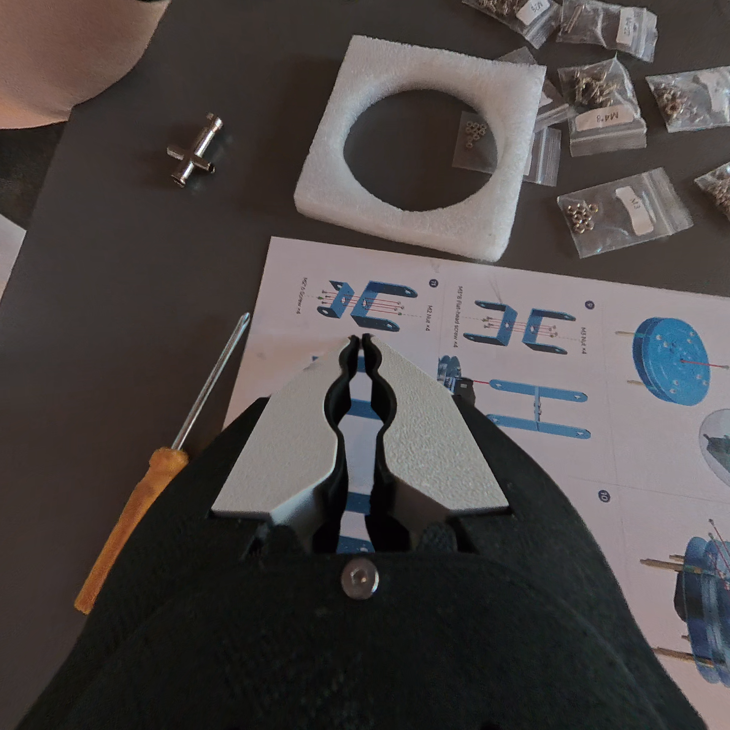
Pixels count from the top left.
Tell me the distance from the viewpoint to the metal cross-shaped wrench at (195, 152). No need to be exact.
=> Around 18 cm
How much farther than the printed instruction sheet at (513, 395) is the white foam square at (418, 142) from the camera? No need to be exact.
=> Around 3 cm
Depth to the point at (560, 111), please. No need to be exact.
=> Around 19 cm
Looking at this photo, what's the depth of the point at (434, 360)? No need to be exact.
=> Around 16 cm
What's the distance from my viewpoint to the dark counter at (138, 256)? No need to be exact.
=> Around 17 cm
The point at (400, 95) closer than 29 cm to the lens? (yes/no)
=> Yes
